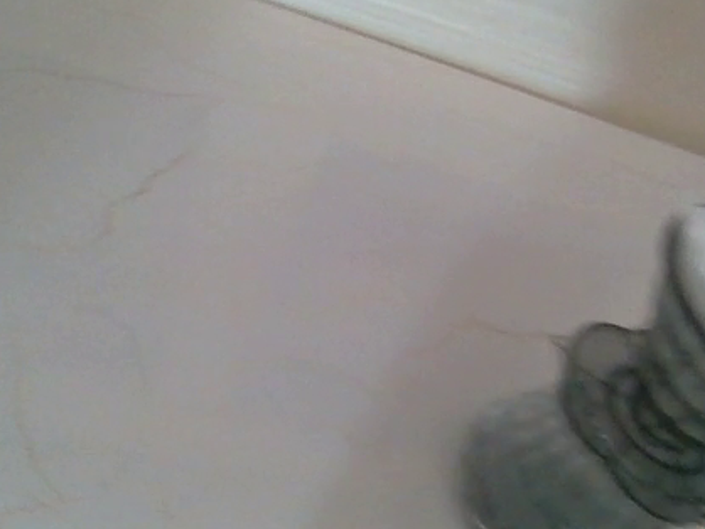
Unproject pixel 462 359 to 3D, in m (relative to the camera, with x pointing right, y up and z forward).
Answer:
(0.065, -0.057, 0.391)

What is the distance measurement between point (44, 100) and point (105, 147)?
54 millimetres

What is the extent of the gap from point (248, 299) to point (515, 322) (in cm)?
17.1

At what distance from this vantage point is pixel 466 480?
326 mm

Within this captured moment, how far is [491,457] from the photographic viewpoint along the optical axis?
31.0 centimetres

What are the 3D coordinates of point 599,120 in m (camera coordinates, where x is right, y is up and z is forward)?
(0.228, 0.132, 0.627)

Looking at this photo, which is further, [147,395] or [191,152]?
[191,152]

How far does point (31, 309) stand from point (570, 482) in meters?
0.267

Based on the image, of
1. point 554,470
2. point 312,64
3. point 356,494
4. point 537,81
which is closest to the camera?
point 554,470

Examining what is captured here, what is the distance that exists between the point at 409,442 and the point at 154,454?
12.9 centimetres

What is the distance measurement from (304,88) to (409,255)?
0.169 meters

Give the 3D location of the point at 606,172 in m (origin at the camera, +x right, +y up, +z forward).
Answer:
(0.215, 0.077, 0.574)

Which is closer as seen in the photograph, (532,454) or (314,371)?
(532,454)

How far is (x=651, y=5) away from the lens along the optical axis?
1.897ft

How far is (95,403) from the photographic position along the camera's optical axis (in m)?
0.305

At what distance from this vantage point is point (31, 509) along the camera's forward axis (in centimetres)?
26.6

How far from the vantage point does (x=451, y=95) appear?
1.890 feet

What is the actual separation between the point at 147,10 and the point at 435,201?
0.874 ft

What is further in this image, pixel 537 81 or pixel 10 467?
pixel 537 81

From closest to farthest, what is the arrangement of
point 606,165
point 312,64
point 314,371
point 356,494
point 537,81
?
point 356,494
point 314,371
point 312,64
point 606,165
point 537,81

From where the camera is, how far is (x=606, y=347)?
0.284 metres

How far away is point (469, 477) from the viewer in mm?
322

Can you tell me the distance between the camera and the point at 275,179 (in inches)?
17.41
